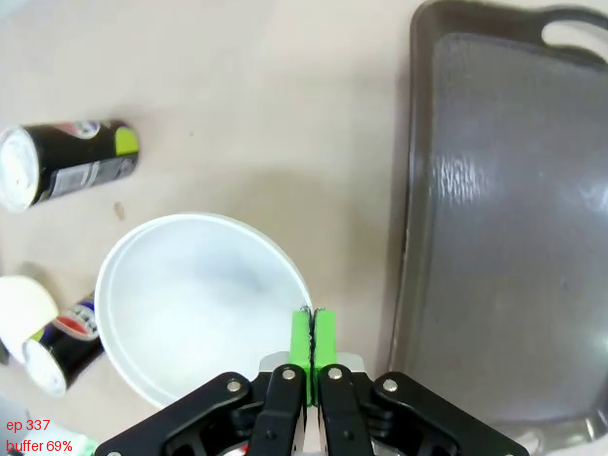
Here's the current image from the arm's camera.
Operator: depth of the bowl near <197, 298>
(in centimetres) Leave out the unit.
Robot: 18.4
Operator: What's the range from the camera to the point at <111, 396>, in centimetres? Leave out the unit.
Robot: 35.6
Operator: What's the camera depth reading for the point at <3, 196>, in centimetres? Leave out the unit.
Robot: 16.2
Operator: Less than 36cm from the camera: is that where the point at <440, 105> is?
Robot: yes
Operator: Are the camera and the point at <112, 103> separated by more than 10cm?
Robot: yes
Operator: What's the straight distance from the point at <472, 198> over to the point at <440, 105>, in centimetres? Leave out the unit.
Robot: 6.8
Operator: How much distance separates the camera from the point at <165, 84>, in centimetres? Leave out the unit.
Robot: 24.5
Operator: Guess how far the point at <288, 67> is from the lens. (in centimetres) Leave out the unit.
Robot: 22.9
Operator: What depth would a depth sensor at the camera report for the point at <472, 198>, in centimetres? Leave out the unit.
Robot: 23.0
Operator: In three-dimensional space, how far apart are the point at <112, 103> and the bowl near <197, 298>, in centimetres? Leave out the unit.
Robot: 19.0
